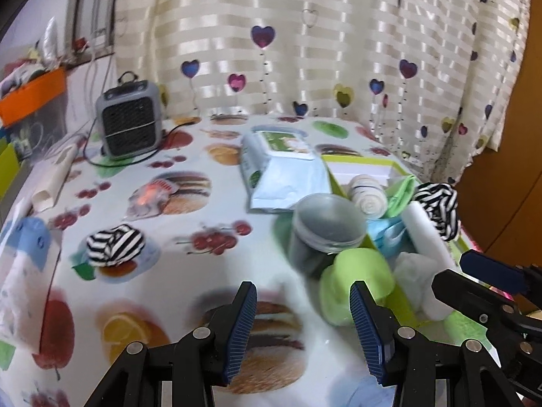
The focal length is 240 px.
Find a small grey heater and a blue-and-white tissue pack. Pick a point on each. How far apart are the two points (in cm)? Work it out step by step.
Small grey heater: pixel (128, 111), depth ≈ 26.8 cm
Blue-and-white tissue pack: pixel (282, 170), depth ≈ 26.0 cm
Offset across the image ≈ 28.0 cm
Depth offset = 26.8 - 26.0 = 0.8 cm
Total distance = sqrt(offset across the image^2 + depth offset^2) = sqrt(28.0^2 + 0.8^2) = 28.0 cm
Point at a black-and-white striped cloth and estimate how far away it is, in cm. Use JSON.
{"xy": [437, 199], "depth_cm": 26.7}
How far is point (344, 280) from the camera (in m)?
0.17
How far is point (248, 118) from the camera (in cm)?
51.7
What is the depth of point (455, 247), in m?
0.26
